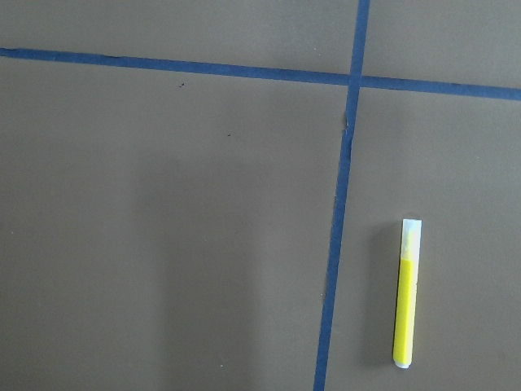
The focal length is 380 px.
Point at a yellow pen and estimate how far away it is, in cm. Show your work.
Pixel: (411, 230)
Edge pixels: (401, 367), (412, 219)
Span in pixels = √((412 - 401)² + (367 - 219)²) = 148 px
Physical span ≈ 13.2 cm
Distance = focal length · physical span / span in pixels = 380 · 13.2 / 148 = 33.9 cm
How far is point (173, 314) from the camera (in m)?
0.360
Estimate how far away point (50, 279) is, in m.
0.368
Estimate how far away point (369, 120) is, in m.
0.342
